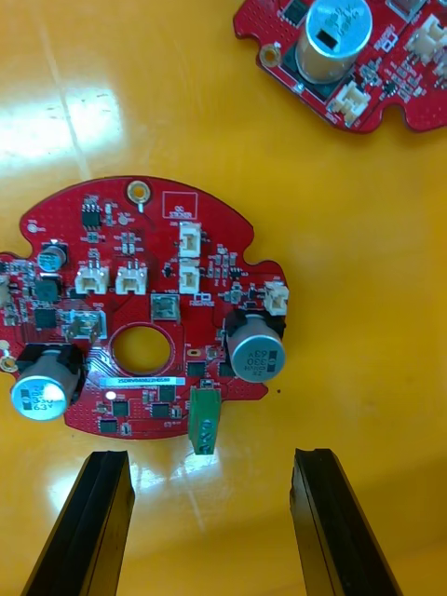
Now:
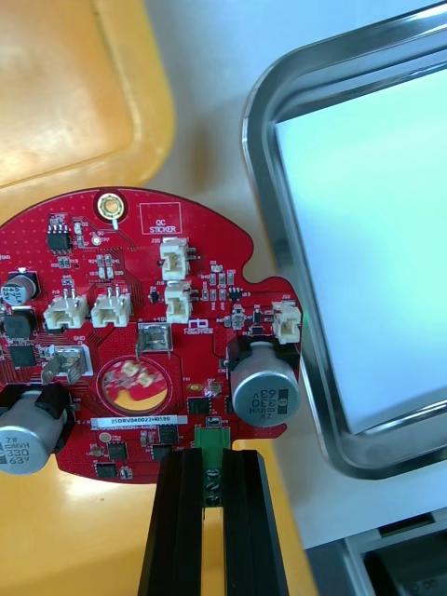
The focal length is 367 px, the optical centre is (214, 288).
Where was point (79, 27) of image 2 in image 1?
out of view
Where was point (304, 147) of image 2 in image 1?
out of view
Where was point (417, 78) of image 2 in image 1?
out of view
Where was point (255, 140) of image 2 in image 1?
out of view
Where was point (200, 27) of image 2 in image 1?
out of view
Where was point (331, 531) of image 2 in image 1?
out of view
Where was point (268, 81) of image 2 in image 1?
out of view
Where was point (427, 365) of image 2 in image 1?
out of view
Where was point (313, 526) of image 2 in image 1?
out of view
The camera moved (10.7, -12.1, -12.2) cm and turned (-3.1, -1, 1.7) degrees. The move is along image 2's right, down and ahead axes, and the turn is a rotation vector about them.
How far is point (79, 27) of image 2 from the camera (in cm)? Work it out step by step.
In image 1: out of view, so can't triangulate
Estimated depth ≈ 18.1 cm
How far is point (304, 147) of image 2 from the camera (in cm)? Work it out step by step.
In image 1: out of view, so can't triangulate
Estimated depth ≈ 20.5 cm
